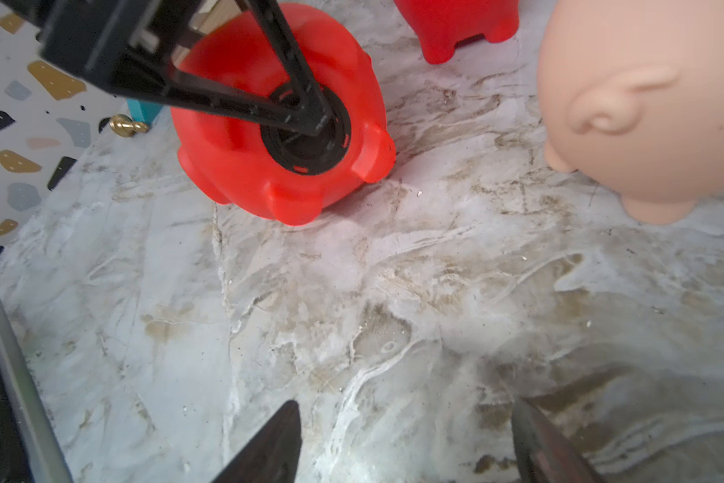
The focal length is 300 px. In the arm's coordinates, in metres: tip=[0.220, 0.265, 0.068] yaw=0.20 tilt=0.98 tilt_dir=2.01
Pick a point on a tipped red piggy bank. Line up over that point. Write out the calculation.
Tipped red piggy bank: pixel (246, 175)
Going straight down, the gripper lands at: (447, 414)
Error right in the image ≈ -0.079 m
Error up in the image ≈ 0.098 m
Image right, in the arm's axes = (cos(yaw), sin(yaw)) = (cos(0.20), sin(0.20)) = (0.980, 0.199)
Image up, in the arm's axes = (-sin(yaw), cos(yaw)) = (-0.199, 0.980)
Move = error right × image right + error up × image up = -0.079 × (0.980, 0.199) + 0.098 × (-0.199, 0.980) = (-0.097, 0.080) m
Goal = tip + move = (0.220, 0.265) + (-0.097, 0.080) = (0.123, 0.345) m
Distance to move = √((-0.097)² + 0.080²) = 0.126 m
Lined up before moving (within 0.02 m)? 0.126 ≥ 0.02, so no
